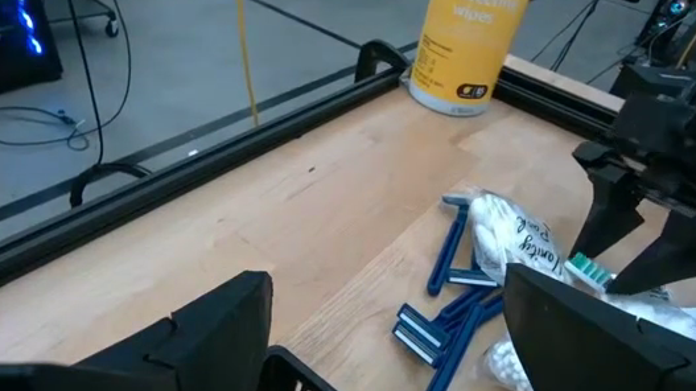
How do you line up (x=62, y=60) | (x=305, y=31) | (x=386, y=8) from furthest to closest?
(x=386, y=8) → (x=305, y=31) → (x=62, y=60)

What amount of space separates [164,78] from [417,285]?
226.3cm

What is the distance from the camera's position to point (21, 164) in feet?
5.317

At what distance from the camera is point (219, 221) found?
13.63 inches

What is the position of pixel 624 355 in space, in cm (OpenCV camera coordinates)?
(4.3, 2.5, 6.5)

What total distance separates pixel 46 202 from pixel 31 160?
27.8 centimetres

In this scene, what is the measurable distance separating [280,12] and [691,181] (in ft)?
10.801

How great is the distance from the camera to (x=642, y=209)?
0.440 metres

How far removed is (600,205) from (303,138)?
282 mm

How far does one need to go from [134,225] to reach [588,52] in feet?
12.076

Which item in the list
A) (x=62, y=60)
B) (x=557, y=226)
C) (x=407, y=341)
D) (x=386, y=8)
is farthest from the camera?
(x=386, y=8)

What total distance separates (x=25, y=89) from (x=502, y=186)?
2.359 m

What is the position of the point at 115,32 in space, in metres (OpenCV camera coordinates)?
(-1.393, -0.976, 2.555)

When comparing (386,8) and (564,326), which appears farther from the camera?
(386,8)

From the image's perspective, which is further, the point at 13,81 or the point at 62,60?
the point at 62,60

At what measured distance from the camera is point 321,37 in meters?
2.927

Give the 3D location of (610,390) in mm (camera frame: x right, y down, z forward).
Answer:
(43, 32, 68)

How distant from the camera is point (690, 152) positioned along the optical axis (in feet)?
0.855

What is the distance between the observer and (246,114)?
209.4cm

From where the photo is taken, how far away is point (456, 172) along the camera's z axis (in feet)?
1.461

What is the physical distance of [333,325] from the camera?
0.288 metres

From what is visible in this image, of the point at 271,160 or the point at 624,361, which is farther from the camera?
the point at 271,160

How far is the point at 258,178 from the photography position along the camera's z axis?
0.394 m
